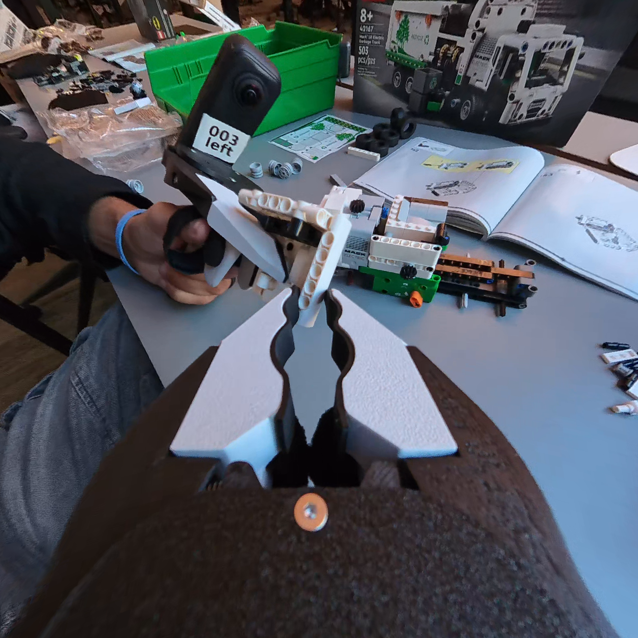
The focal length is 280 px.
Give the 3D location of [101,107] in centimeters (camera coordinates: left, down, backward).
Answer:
(41.8, -40.6, -53.2)

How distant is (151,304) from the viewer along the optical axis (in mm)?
286

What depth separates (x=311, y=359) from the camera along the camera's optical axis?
24.0 cm

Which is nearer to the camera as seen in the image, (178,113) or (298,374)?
(298,374)

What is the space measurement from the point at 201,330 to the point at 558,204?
411mm

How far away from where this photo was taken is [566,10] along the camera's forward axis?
1.090 feet

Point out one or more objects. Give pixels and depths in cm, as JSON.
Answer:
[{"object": "open instruction booklet", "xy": [522, 204], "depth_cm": 33.2}, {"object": "green bin", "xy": [293, 61], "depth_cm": 44.9}, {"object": "part-built truck", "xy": [397, 240], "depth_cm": 22.8}]

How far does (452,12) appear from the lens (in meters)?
0.381

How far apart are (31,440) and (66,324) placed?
1.133m

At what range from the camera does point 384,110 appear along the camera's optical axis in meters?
0.507

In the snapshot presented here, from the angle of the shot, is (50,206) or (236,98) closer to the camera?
(236,98)

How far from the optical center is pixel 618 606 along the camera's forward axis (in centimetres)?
14.6

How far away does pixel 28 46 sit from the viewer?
102.7 centimetres

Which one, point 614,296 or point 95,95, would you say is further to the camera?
point 95,95

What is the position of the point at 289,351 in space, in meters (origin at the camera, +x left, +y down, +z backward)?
(0.012, 0.013, -0.109)

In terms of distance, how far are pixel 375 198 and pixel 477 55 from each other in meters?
0.336

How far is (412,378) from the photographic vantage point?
82mm

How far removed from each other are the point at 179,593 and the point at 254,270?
188 mm
